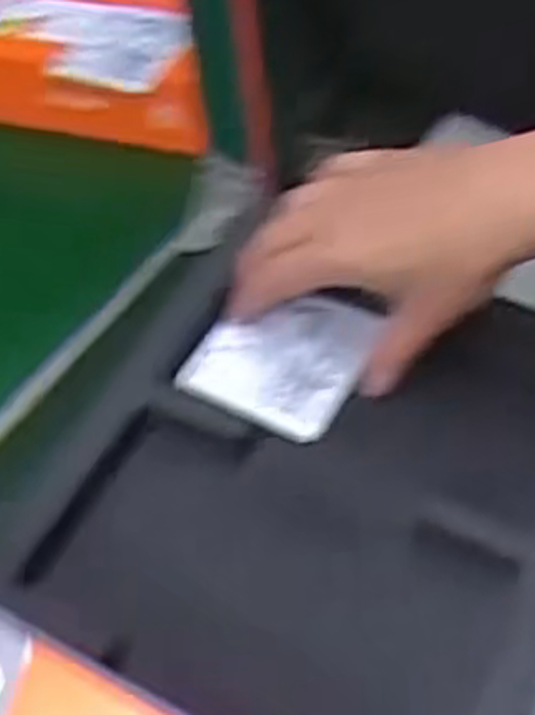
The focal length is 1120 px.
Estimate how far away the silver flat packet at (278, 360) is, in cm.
54.7
